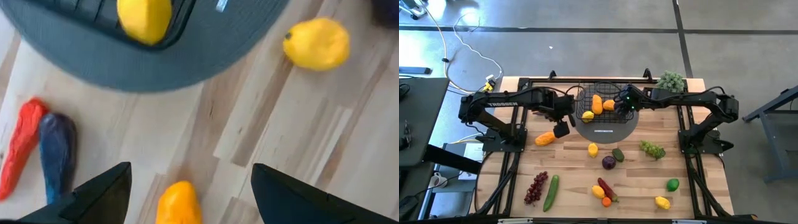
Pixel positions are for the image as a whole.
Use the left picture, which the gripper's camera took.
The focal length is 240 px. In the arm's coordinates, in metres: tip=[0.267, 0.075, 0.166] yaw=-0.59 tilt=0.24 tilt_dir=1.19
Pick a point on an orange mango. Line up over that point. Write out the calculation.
Orange mango: at (180, 218)
Spot straight below the gripper: (191, 131)
Gap right in the image ≈ -0.012 m
Gap up in the image ≈ -0.088 m
Image right, in the arm's axes = (cos(yaw), sin(yaw)) = (cos(-0.59), sin(-0.59)) = (0.831, -0.556)
Image up, in the arm's axes = (-sin(yaw), cos(yaw)) = (0.556, 0.831)
Move = gap right × image right + gap up × image up = -0.012 × (0.831, -0.556) + (-0.088) × (0.556, 0.831) = (-0.059, -0.066) m
Goal = tip + move = (0.267, 0.075) + (-0.059, -0.066) = (0.208, 0.009) m
Length of the move = √((-0.059)² + (-0.066)²) = 0.089 m
Lined up already (within 0.02 m)? 0.089 ≥ 0.02, so no
